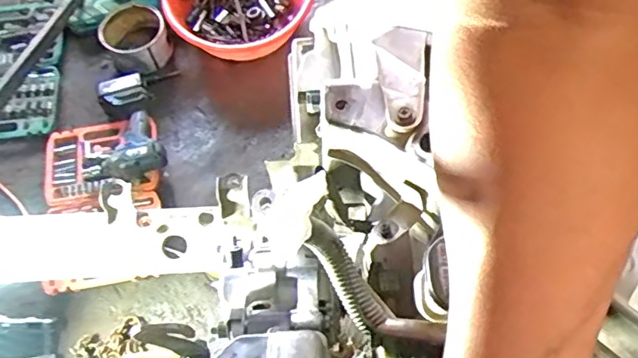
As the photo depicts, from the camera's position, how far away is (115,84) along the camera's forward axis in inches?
51.05

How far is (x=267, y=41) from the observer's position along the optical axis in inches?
55.34

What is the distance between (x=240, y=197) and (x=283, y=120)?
478 millimetres

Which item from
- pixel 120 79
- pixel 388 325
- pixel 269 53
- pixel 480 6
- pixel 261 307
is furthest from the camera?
pixel 269 53

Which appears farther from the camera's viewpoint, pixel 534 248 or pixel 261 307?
pixel 261 307

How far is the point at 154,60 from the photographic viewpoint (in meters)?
1.378

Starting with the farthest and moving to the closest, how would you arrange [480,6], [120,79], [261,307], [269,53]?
[269,53], [120,79], [261,307], [480,6]

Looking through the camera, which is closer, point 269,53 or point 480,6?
point 480,6

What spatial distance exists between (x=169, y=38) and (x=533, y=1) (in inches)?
48.82

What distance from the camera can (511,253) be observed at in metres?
0.285

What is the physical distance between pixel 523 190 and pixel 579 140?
3.4cm

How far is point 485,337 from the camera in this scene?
29.7cm

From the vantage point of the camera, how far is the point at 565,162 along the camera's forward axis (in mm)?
276

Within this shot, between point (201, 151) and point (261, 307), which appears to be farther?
point (201, 151)

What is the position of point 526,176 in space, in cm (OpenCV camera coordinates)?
(9.9, -0.1, 27.8)

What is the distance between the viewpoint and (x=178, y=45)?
1.394m

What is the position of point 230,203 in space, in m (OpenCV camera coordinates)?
(-0.141, 0.039, 0.926)

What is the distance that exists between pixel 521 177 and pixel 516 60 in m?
0.056

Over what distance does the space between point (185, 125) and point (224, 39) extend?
264 millimetres

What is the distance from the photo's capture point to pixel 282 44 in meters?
1.427

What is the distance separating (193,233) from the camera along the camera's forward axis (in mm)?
929

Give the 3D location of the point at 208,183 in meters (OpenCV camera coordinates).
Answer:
(-0.255, 0.010, 1.340)

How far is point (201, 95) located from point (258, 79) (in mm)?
142
